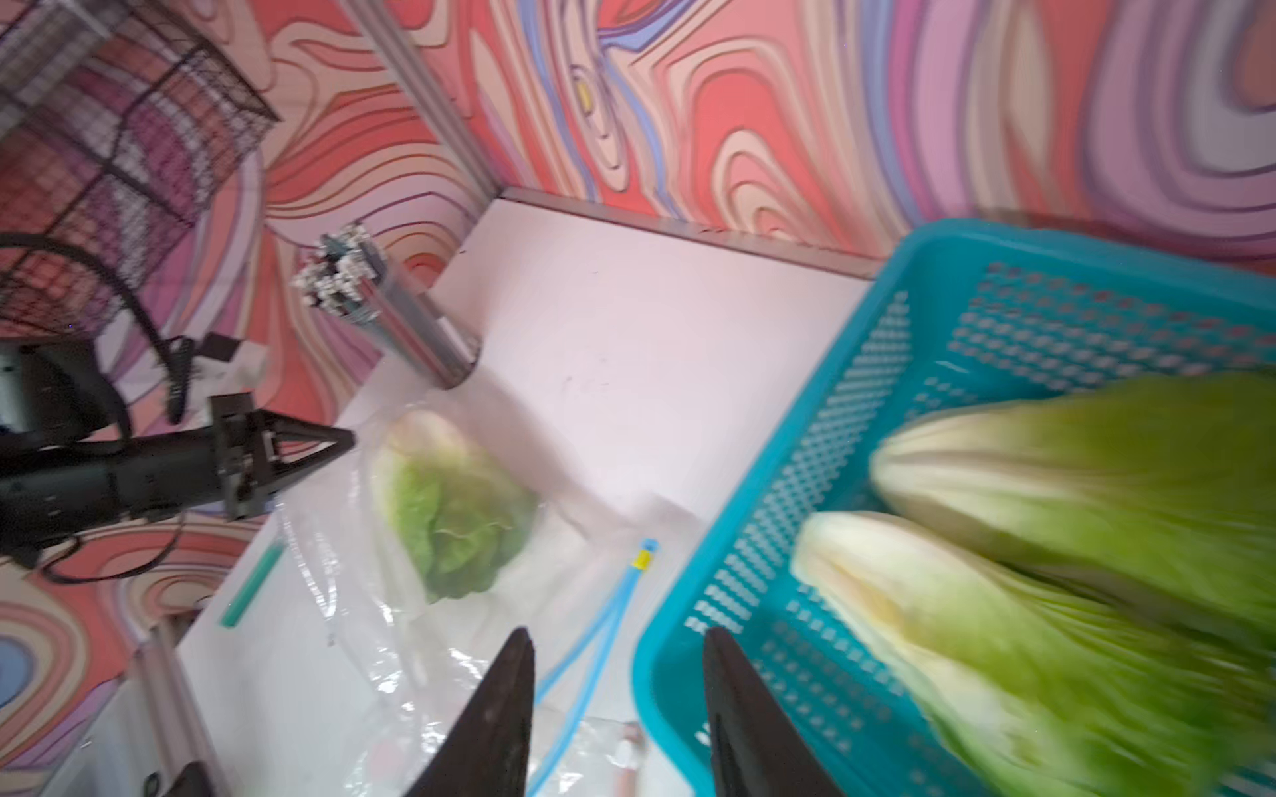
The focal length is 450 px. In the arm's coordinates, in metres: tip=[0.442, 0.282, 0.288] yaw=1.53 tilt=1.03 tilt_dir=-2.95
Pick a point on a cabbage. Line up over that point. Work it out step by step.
Cabbage: pixel (1078, 701)
Spot straight below the gripper: (758, 670)
Error right in the image ≈ 0.139 m
Error up in the image ≈ -0.010 m
Image right, in the arm's axes = (cos(yaw), sin(yaw)) = (cos(1.53), sin(1.53)) = (0.041, 0.999)
Image up, in the arm's axes = (-sin(yaw), cos(yaw)) = (-0.999, 0.041)
Move = error right × image right + error up × image up = 0.139 × (0.041, 0.999) + (-0.010) × (-0.999, 0.041) = (0.016, 0.138) m
New position = tip + move = (0.442, 0.282) + (0.016, 0.138) = (0.458, 0.420) m
Distance to move = √(0.016² + 0.138²) = 0.139 m
Lined up to begin with (within 0.02 m)? 0.139 ≥ 0.02, so no
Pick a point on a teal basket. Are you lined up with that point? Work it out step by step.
Teal basket: pixel (999, 313)
Spot straight below the gripper: (758, 670)
Error right in the image ≈ 0.195 m
Error up in the image ≈ 0.200 m
Image right, in the arm's axes = (cos(yaw), sin(yaw)) = (cos(1.53), sin(1.53)) = (0.041, 0.999)
Image up, in the arm's axes = (-sin(yaw), cos(yaw)) = (-0.999, 0.041)
Move = error right × image right + error up × image up = 0.195 × (0.041, 0.999) + 0.200 × (-0.999, 0.041) = (-0.192, 0.203) m
New position = tip + move = (0.442, 0.282) + (-0.192, 0.203) = (0.250, 0.485) m
Distance to move = √((-0.192)² + 0.203²) = 0.279 m
Lined up (within 0.02 m)? 0.279 ≥ 0.02, so no
